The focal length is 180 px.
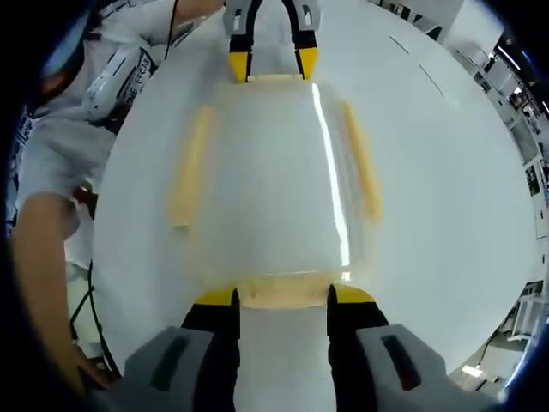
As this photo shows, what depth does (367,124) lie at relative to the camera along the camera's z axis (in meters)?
0.156

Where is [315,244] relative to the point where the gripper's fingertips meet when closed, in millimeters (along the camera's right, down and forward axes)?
(11, -30, -1)

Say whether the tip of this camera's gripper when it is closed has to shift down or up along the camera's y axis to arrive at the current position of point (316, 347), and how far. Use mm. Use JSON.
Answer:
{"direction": "down", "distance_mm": 50}

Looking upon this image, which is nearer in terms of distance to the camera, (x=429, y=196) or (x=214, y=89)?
(x=429, y=196)

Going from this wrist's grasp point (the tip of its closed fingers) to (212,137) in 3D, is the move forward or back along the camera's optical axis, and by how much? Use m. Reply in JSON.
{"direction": "forward", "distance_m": 0.024}

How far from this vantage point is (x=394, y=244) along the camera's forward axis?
0.414ft

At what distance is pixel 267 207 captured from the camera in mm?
134

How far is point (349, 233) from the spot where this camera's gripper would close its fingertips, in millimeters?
53

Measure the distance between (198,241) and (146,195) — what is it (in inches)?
3.09

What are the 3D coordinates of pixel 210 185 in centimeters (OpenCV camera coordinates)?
(-6.0, -1.8, 13.9)

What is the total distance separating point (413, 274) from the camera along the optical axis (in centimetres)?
11.9

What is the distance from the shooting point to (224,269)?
12.2 cm

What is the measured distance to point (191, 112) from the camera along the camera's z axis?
163 mm

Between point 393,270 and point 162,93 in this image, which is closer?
point 393,270

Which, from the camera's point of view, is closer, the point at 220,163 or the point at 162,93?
the point at 220,163

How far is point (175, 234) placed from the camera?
0.129m

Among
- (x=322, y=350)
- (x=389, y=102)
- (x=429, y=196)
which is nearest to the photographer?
(x=322, y=350)

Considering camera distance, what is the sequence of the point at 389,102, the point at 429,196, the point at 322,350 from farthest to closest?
the point at 389,102 → the point at 429,196 → the point at 322,350

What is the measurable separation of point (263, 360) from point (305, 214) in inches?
4.77

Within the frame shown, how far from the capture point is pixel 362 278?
120mm

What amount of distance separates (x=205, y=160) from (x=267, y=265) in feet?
0.337

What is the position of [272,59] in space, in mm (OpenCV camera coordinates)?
(-17, -207, 189)

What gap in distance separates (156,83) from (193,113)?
0.518ft

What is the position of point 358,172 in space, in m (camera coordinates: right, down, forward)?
(0.062, -0.030, 0.142)

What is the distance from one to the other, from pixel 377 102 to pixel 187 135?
214mm

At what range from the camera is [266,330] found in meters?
0.111
